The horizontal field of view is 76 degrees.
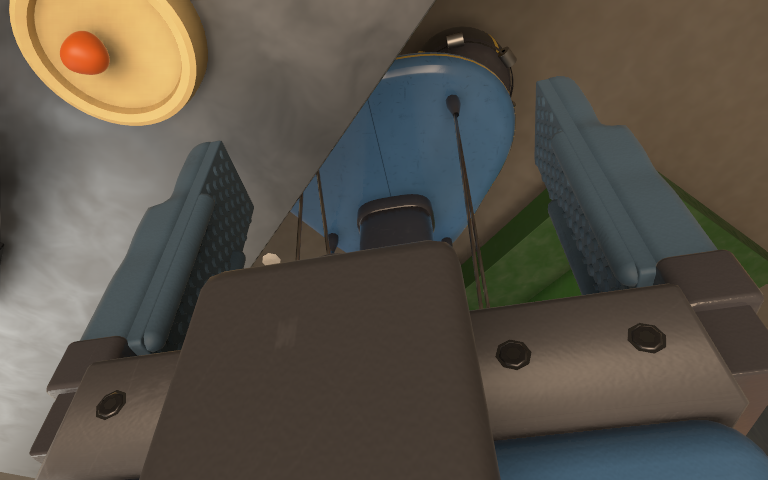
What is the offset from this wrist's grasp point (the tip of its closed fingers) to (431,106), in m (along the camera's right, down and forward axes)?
(0.094, -0.234, 0.808)

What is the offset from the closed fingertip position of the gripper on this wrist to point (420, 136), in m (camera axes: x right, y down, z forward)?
(0.076, -0.184, 0.854)

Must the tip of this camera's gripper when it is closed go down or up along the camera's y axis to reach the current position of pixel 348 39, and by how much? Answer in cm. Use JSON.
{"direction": "up", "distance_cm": 12.1}

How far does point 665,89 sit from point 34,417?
1.488 m

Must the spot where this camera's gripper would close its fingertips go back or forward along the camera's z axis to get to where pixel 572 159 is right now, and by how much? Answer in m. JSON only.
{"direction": "back", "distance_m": 0.043}

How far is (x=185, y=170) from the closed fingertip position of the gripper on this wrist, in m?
0.059

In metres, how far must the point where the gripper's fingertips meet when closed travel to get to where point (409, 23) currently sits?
0.242

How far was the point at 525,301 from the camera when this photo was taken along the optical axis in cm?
152.3

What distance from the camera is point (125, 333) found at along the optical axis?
9.9 centimetres

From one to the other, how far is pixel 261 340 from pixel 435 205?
1.097m

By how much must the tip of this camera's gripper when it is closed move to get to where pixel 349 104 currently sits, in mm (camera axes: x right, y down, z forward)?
(-28, -83, 247)

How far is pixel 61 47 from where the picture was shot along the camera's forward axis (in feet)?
1.042

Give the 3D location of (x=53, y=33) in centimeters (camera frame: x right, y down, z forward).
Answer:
(-23.0, -14.4, 34.2)

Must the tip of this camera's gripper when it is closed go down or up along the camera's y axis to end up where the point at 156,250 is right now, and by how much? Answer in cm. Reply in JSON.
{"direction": "down", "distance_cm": 3.1}

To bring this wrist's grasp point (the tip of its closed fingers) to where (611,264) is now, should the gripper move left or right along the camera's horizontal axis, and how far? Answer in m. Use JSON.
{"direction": "right", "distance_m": 0.043}

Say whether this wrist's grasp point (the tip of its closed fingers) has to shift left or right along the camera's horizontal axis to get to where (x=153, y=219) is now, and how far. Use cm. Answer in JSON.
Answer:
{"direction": "left", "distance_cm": 5.8}

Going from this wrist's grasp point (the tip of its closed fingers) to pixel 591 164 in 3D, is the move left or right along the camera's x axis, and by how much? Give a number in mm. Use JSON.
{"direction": "right", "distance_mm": 47}

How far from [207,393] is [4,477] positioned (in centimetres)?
374.1

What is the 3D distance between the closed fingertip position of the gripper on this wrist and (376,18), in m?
0.241

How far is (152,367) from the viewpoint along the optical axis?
0.079 meters
